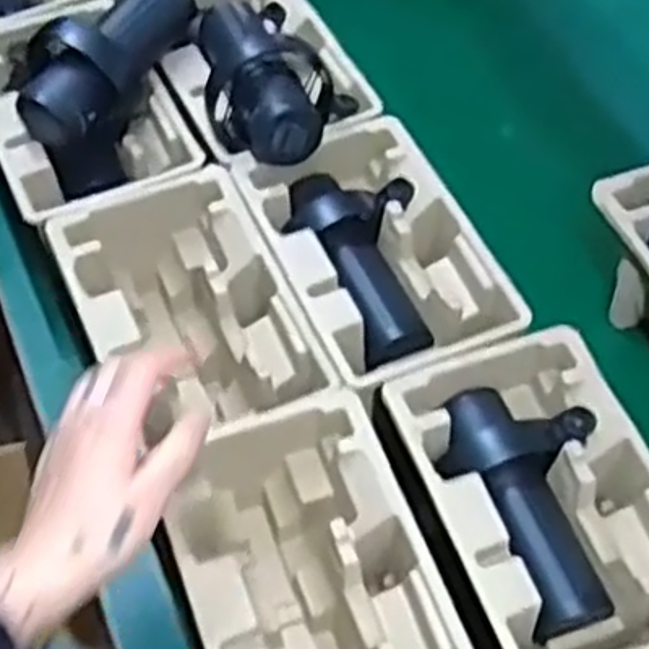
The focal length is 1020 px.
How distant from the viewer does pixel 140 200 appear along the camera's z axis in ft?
2.569

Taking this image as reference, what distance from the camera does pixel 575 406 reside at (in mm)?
681

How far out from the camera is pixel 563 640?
0.632 meters

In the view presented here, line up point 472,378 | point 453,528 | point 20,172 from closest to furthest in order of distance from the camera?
point 453,528
point 472,378
point 20,172

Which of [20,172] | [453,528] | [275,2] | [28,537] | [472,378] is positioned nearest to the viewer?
[28,537]

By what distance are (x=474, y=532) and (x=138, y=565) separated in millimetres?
230

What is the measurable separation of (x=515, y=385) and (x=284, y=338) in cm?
17.1

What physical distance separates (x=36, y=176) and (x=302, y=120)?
0.211m

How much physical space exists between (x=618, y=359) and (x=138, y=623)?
0.455 meters

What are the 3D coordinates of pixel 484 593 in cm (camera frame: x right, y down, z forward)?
(9.5, 16.0, 59.9)

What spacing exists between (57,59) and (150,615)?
427 millimetres

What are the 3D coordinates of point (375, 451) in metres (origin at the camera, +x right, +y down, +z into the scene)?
(0.032, 0.081, 0.644)

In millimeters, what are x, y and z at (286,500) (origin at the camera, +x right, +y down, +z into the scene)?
(-27, 123, 704)

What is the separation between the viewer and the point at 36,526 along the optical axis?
505 mm

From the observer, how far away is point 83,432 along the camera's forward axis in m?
0.528

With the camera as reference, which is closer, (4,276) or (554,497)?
(554,497)

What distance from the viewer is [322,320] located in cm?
70.9

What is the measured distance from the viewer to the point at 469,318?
75.0 centimetres

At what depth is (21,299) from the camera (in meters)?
0.856

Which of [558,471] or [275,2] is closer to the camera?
[558,471]

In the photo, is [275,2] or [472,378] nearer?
[472,378]

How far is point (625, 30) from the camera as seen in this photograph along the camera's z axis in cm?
123.6

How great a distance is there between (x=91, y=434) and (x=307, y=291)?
0.793 ft
